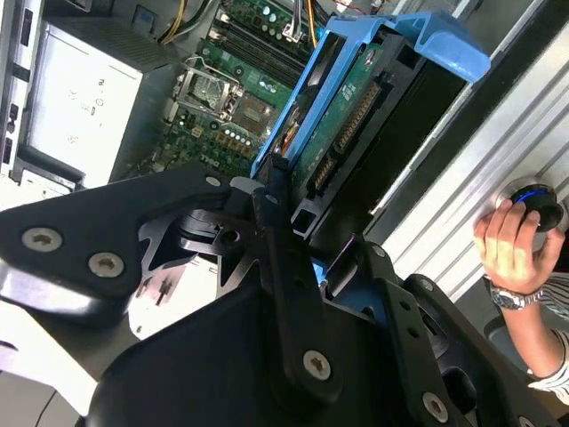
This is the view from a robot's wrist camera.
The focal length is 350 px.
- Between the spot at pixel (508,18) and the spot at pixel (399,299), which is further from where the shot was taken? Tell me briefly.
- The spot at pixel (508,18) sits farther back.
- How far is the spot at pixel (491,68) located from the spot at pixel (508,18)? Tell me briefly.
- The distance is about 8.7 cm.
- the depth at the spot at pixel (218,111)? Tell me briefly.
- The camera is 43.6 cm from the spot at pixel (218,111).
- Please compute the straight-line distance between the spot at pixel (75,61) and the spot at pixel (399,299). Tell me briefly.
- It's about 31.3 cm.
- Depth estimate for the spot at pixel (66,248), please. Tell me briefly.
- Maybe 6.6 cm.
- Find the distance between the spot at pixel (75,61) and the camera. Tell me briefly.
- 28.5 cm.
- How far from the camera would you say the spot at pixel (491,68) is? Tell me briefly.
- That's 26.5 cm.
